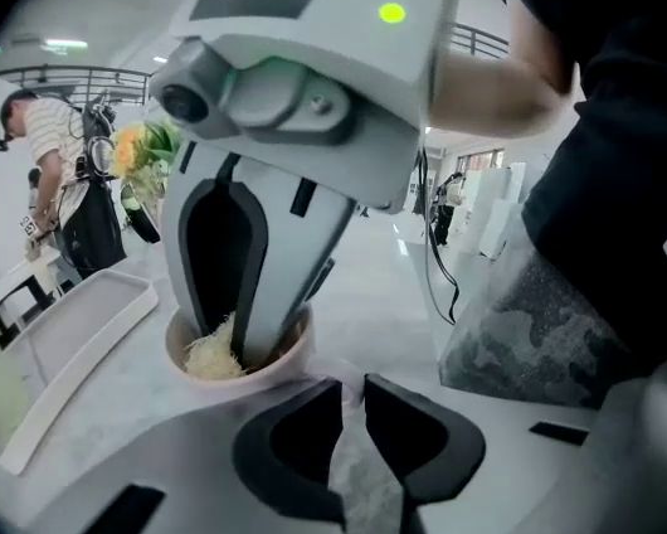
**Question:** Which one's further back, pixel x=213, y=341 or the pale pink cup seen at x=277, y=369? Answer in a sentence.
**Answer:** Pixel x=213, y=341 lies farther out.

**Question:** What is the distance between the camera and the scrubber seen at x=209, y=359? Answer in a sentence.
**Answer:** The camera is 87 mm from the scrubber seen at x=209, y=359.

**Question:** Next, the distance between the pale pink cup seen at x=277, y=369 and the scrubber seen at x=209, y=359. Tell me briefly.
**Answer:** ~52 mm

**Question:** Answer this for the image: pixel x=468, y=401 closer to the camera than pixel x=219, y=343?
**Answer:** No.

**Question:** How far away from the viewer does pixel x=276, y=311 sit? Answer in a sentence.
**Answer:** I'd say 88 mm.

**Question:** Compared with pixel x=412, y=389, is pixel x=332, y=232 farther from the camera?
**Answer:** No.

